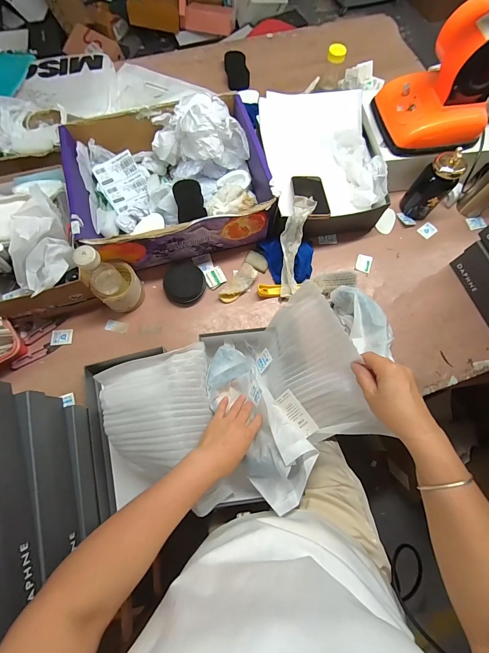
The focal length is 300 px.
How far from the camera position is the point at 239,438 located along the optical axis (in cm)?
46.8

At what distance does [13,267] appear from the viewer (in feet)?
1.82

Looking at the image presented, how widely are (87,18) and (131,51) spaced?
0.868 ft

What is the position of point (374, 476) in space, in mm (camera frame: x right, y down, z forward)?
(537, 618, 1230)

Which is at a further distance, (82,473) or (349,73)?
(349,73)

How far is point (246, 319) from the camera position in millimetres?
672

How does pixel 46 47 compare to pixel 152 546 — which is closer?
pixel 152 546

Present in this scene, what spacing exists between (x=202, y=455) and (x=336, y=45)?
886 millimetres

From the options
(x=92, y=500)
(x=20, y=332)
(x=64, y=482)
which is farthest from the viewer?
(x=20, y=332)

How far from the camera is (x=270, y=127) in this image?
72.3cm

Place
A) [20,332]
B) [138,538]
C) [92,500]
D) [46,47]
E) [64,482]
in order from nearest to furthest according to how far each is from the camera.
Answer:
[138,538] < [64,482] < [92,500] < [20,332] < [46,47]

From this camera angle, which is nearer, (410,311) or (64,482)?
(64,482)

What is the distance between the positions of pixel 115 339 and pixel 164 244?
0.773 feet

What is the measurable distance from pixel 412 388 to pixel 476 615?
0.734 feet

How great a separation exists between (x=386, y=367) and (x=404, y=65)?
1006mm

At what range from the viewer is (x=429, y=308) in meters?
0.69

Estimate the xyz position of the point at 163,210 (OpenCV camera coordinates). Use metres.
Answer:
(-0.188, -0.266, 0.686)

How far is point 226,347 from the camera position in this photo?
59.8 centimetres

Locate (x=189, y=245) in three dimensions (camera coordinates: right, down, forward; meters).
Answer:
(-0.121, -0.178, 0.656)

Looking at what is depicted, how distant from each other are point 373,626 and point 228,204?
680 mm

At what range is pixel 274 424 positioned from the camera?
50.3 centimetres

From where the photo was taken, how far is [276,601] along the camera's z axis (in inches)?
10.74

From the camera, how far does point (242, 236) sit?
68.0 centimetres
